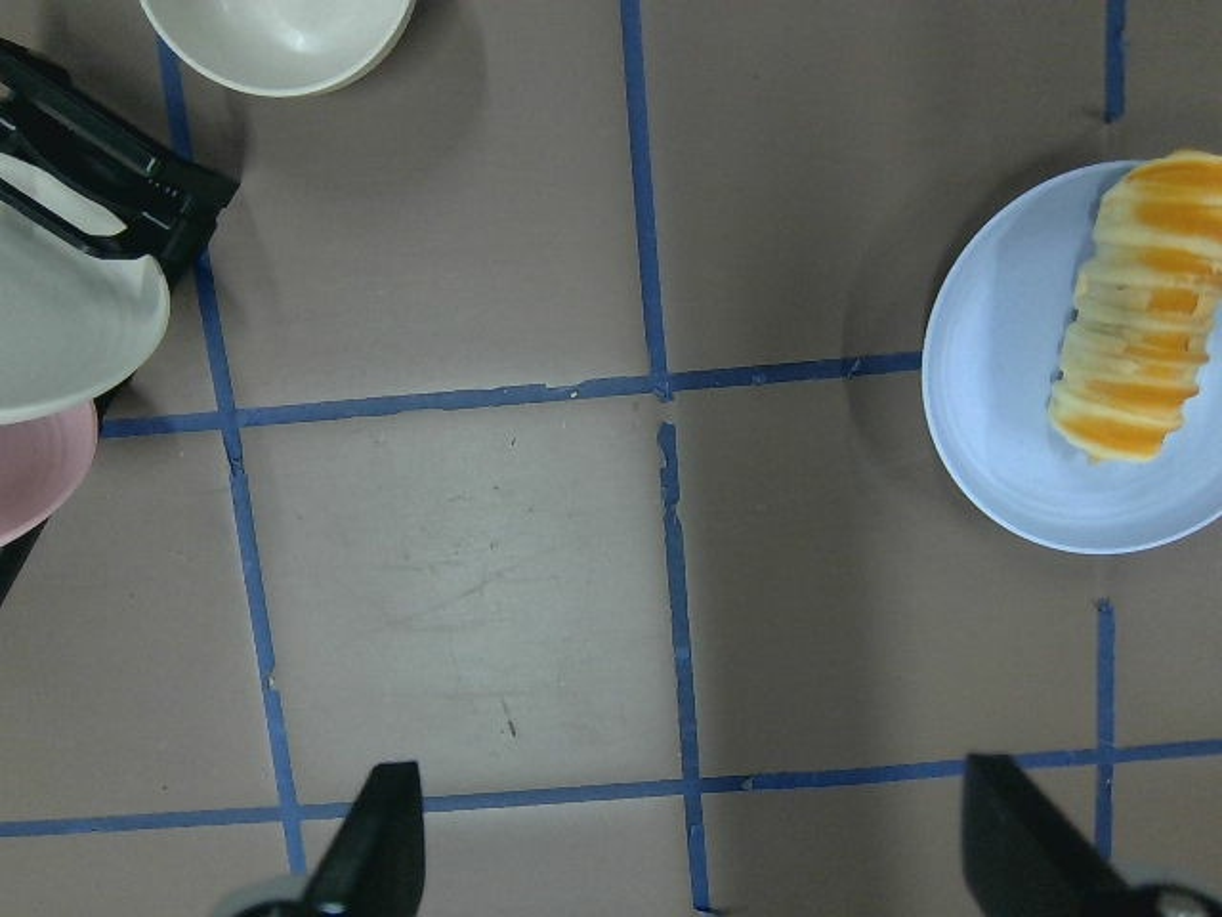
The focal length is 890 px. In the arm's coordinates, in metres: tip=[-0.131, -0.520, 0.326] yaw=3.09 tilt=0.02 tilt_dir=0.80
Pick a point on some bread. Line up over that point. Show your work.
Bread: pixel (1148, 291)
Where the gripper would land: (650, 488)
Offset right in the picture ~ 0.236 m
Offset up in the picture ~ 0.099 m
Picture right, in the arm's axes = (cos(yaw), sin(yaw)) = (cos(3.09), sin(3.09)) = (-0.999, 0.052)
Picture up, in the arm's axes = (-sin(yaw), cos(yaw)) = (-0.052, -0.999)
Move = offset right * picture right + offset up * picture up = 0.236 * (-0.999, 0.052) + 0.099 * (-0.052, -0.999) = (-0.241, -0.087) m
Target = tip + move = (-0.131, -0.520) + (-0.241, -0.087) = (-0.372, -0.607) m
Length of the move = sqrt((-0.241)**2 + (-0.087)**2) = 0.256 m
Already lined up (within 0.02 m)? 0.256 >= 0.02, so no
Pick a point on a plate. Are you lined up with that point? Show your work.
Plate: pixel (1003, 306)
Where the gripper would land: (650, 488)
Offset right in the picture ~ 0.187 m
Offset up in the picture ~ 0.095 m
Picture right, in the arm's axes = (cos(yaw), sin(yaw)) = (cos(3.09), sin(3.09)) = (-0.999, 0.052)
Picture up, in the arm's axes = (-sin(yaw), cos(yaw)) = (-0.052, -0.999)
Move = offset right * picture right + offset up * picture up = 0.187 * (-0.999, 0.052) + 0.095 * (-0.052, -0.999) = (-0.192, -0.085) m
Target = tip + move = (-0.131, -0.520) + (-0.192, -0.085) = (-0.323, -0.605) m
Length of the move = sqrt((-0.192)**2 + (-0.085)**2) = 0.210 m
Lined up (within 0.02 m)? 0.210 >= 0.02, so no
